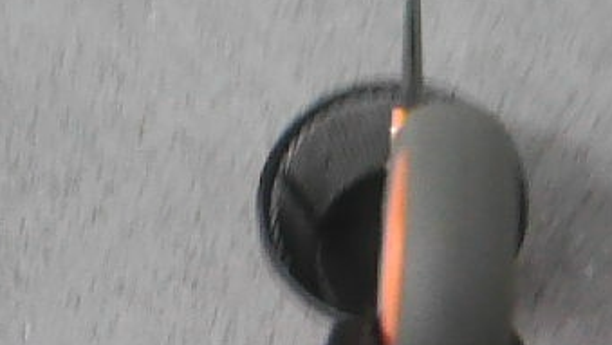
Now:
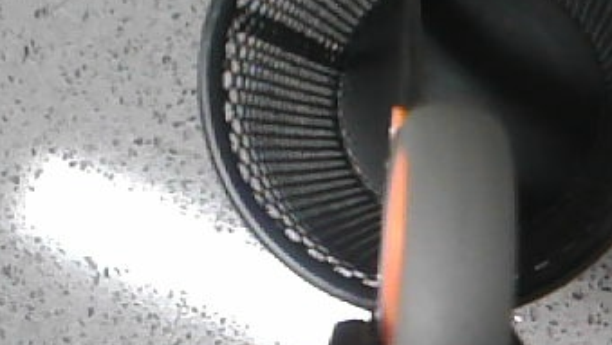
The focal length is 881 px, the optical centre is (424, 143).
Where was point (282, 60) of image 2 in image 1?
[294, 208]
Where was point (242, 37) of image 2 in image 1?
[273, 186]
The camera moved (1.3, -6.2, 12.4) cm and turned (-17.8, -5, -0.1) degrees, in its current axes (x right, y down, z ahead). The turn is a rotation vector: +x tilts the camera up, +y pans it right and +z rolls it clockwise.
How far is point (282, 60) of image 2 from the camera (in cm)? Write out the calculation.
Same point in image 1: (294, 208)
Lens distortion: small
With the camera's turn undone = (294, 208) rotated by (17.8, 5, 0.1) degrees = (370, -69)
Shift in y = -69 − 60 = -129 px
Pixels from centre = -69 − 143 = -212 px
Depth = (focal length × move down − pixels from centre × move ahead) ÷ shift = (881 × (-6.2) − (-212) × 12.4) ÷ (-129) = (-5462.2 − (-2628.8)) ÷ (-129) = -2833.4 ÷ (-129) = 22.0 cm
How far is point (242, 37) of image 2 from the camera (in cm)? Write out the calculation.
Same point in image 1: (273, 186)
Lens distortion: small
With the camera's turn undone = (273, 186) rotated by (17.8, 5, 0.1) degrees = (348, -92)
Shift in y = -92 − 37 = -129 px
Pixels from centre = -92 − 143 = -235 px
Depth = (focal length × move down − pixels from centre × move ahead) ÷ shift = (881 × (-6.2) − (-235) × 12.4) ÷ (-129) = (-5462.2 − (-2914)) ÷ (-129) = -2548.2 ÷ (-129) = 19.8 cm
